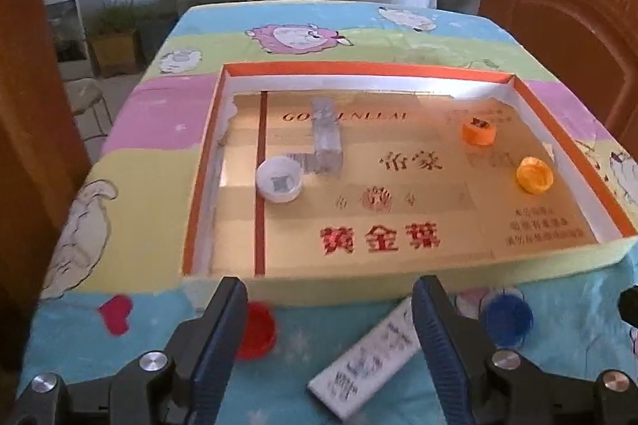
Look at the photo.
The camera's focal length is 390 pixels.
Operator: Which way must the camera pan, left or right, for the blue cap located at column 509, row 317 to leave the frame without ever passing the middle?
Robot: Left.
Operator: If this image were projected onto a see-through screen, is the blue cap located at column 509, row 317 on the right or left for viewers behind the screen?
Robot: Left.
